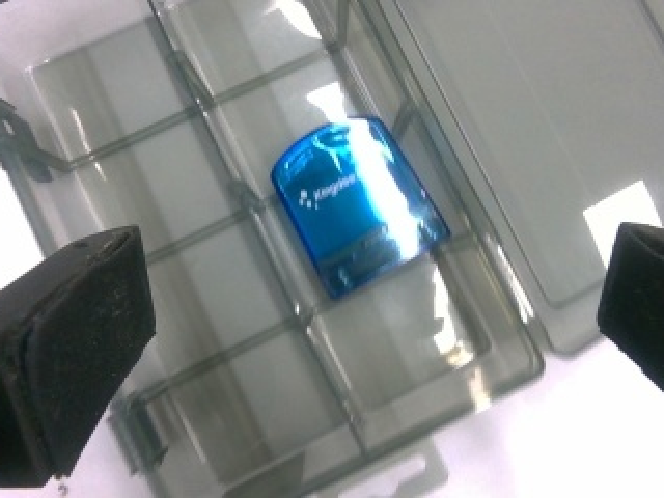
1. Estimate how far from the lens the point at [50, 283] is. In mm, please. Reply in plain English.
In this image, the depth of the point at [50, 283] is roughly 62 millimeters.
2. Give the depth of the point at [283, 467] relative to the camera. In mm, please. Reply in plain English.
The point at [283, 467] has a depth from the camera of 177 millimeters.
3. How far into the scene is the point at [208, 443], counting from the camera? In mm, please. Reply in plain English.
Relative to the camera, the point at [208, 443] sits at a depth of 179 millimeters.
4. How far back from the lens is the point at [5, 239]? In mm, please. Reply in plain English.
As far as I can tell, the point at [5, 239] is 185 millimeters from the camera.
5. Checking: how far is the point at [15, 148] from my camera right now? In mm, please. Reply in plain English.
From where the picture was taken, the point at [15, 148] is about 154 millimeters away.
6. The point at [15, 148] is how far from the point at [283, 467]? In mm, please. Reply in plain English.
As the crow flies, the point at [283, 467] to the point at [15, 148] is 151 millimeters.
7. Camera-to-point at [372, 146] range? In mm, please. Reply in plain English.
Relative to the camera, the point at [372, 146] sits at a depth of 168 millimeters.
